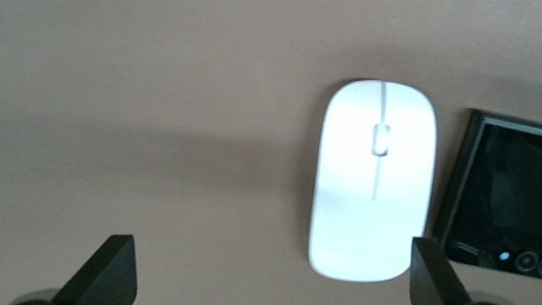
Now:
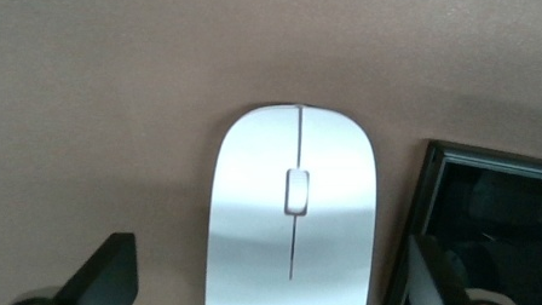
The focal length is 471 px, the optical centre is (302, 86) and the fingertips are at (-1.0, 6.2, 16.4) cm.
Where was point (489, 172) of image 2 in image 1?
[516, 132]
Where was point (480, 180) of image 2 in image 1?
[509, 137]
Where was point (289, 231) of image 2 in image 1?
[374, 167]
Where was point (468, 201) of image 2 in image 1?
[500, 152]
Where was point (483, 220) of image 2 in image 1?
[510, 165]
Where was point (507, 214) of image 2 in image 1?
[528, 162]
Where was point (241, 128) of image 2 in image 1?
[342, 95]
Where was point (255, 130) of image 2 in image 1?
[352, 97]
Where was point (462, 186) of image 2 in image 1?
[496, 141]
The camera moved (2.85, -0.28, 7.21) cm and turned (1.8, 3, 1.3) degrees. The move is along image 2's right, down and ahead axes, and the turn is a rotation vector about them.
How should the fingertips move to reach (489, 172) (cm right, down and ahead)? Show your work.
Match in image 1: (516, 132)
Lens distortion: small
Without the rotation = (516, 132) rotated by (-1.8, -3, -1.3) degrees = (489, 141)
Parallax in y = 141 - 172 = -31 px
Pixels from centre = 141 - 86 = 55 px
Depth = (focal length * move down - pixels from centre * move ahead) / parallax = (471 * (-0.28) - 55 * 7.21) / (-31) = (-131.88 - 396.55) / (-31) = -528.43 / (-31) = 17.0 cm
Right of the camera = (x - centre x) * depth / focal length = (489 - 302) * 17.0 / 471 = 6.7 cm
Down from the camera = (y - centre y) * depth / focal length = (172 - 86) * 17.0 / 471 = 3.1 cm
Offset = (right, down, depth) - fingertips = (6.7, 3.1, 17.0) - (-1.0, 6.2, 16.4) = (7.7, -3.1, 0.6) cm
Between the fingers? no
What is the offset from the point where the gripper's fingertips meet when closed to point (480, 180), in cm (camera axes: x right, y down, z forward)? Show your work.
Match in image 1: (509, 137)
Lens distortion: small
Without the rotation = (509, 137) rotated by (-1.8, -3, -1.3) degrees = (482, 146)
Parallax in y = 146 - 180 = -34 px
Pixels from centre = 146 - 86 = 60 px
Depth = (focal length * move down - pixels from centre * move ahead) / parallax = (471 * (-0.28) - 60 * 7.21) / (-34) = (-131.88 - 432.6) / (-34) = -564.48 / (-34) = 16.6 cm
Right of the camera = (x - centre x) * depth / focal length = (480 - 302) * 16.6 / 471 = 6.3 cm
Down from the camera = (y - centre y) * depth / focal length = (180 - 86) * 16.6 / 471 = 3.3 cm
Offset = (right, down, depth) - fingertips = (6.3, 3.3, 16.6) - (-1.0, 6.2, 16.4) = (7.3, -2.9, 0.2) cm
Between the fingers? no
